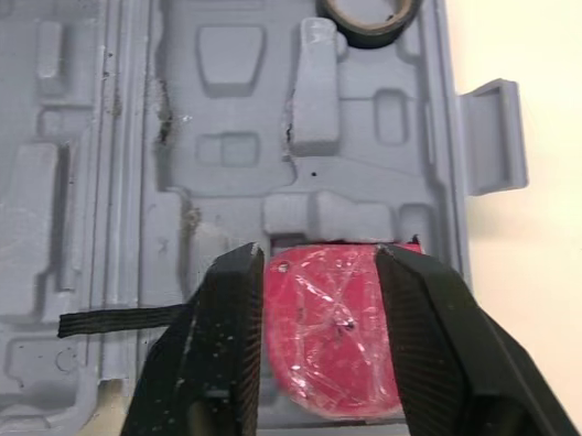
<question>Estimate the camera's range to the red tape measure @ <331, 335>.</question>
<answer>Looks like 0.134 m.</answer>
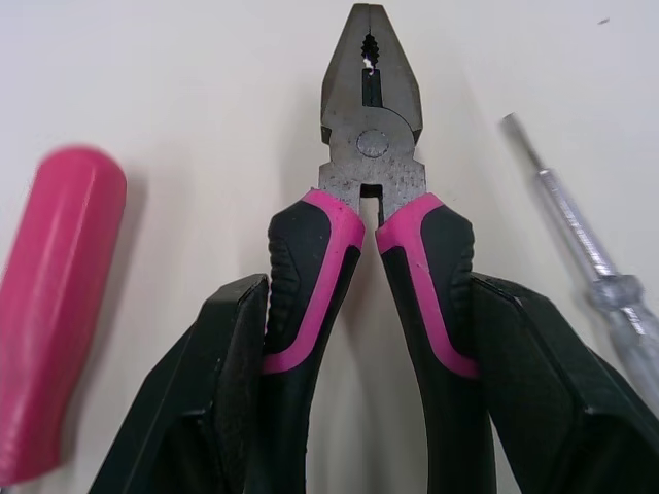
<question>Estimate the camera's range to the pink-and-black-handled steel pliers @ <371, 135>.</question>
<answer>Looks like 0.105 m.</answer>
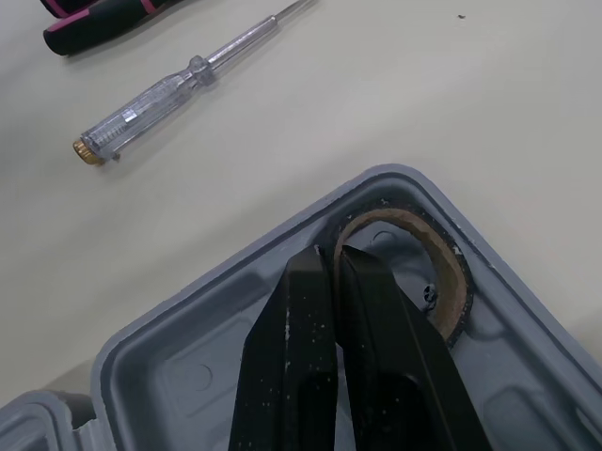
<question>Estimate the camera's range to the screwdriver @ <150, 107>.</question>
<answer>Looks like 0.166 m.</answer>
